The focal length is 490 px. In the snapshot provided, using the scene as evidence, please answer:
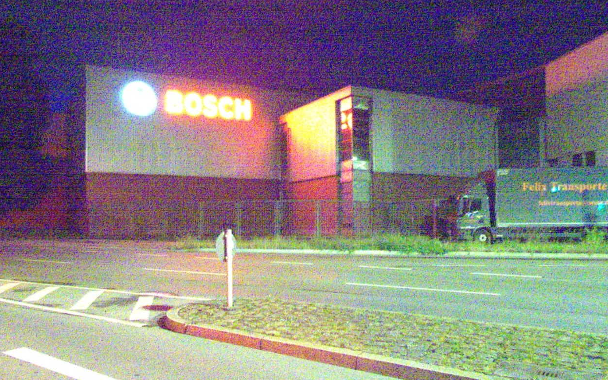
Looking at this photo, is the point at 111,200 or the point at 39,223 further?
the point at 39,223

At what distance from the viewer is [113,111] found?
1315 inches

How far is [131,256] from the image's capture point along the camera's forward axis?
17.5 metres

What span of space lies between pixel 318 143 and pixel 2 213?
100 feet

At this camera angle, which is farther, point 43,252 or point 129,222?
point 129,222

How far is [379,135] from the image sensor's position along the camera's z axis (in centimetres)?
3280

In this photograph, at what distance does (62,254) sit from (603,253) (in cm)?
2054

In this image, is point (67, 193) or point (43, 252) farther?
point (67, 193)

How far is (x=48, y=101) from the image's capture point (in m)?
38.8

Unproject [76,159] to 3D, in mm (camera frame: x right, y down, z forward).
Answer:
(-17897, -2340, 36855)

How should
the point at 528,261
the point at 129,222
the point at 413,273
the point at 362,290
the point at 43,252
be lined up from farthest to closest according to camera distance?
1. the point at 129,222
2. the point at 43,252
3. the point at 528,261
4. the point at 413,273
5. the point at 362,290

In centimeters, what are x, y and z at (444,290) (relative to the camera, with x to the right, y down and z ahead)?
(262, 185, 942)

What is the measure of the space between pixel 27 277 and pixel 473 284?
406 inches

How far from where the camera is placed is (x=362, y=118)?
3933cm

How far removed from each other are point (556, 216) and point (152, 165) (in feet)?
82.8

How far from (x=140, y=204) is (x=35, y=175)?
386 inches

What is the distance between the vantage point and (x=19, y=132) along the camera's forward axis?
3605 cm

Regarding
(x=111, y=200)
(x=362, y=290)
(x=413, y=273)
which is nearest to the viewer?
(x=362, y=290)

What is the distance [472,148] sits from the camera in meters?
37.2

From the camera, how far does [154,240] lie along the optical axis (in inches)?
1159

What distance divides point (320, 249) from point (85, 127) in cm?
2144

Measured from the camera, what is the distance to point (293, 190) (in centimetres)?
3775

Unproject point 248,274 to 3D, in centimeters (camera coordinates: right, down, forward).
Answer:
(-142, 208, 1213)
